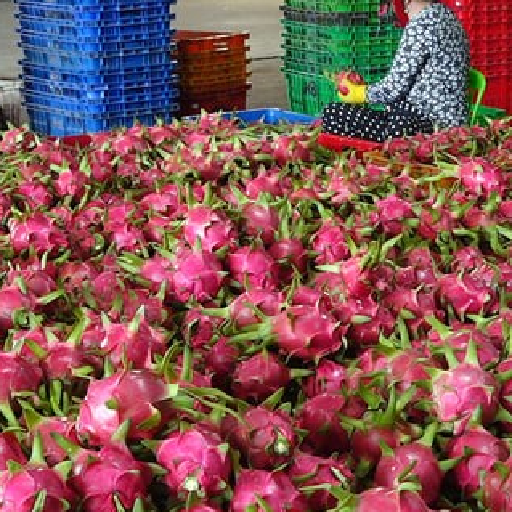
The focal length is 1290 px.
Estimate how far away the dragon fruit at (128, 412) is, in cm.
152.9
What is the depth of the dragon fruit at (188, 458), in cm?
146.1
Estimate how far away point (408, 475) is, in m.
1.53
